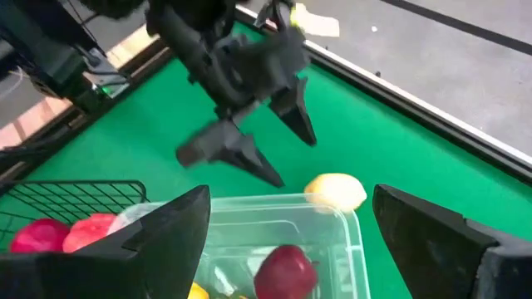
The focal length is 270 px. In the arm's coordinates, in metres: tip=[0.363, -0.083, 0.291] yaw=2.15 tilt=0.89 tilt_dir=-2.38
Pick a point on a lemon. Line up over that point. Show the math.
Lemon: pixel (334, 190)
Where the gripper would land: (326, 270)
Gap right in the image ≈ 0.021 m
Gap up in the image ≈ 0.091 m
Image right, in the arm's axes = (cos(yaw), sin(yaw)) = (cos(2.15), sin(2.15)) = (-0.547, 0.837)
Image up, in the arm's axes = (-sin(yaw), cos(yaw)) = (-0.837, -0.547)
Move = gap right × image right + gap up × image up = 0.021 × (-0.547, 0.837) + 0.091 × (-0.837, -0.547) = (-0.088, -0.032) m
Goal = tip + move = (0.363, -0.083) + (-0.088, -0.032) = (0.275, -0.115) m
Length of the move = √((-0.088)² + (-0.032)²) = 0.094 m
Lined up before the move (within 0.02 m)? 0.094 ≥ 0.02, so no
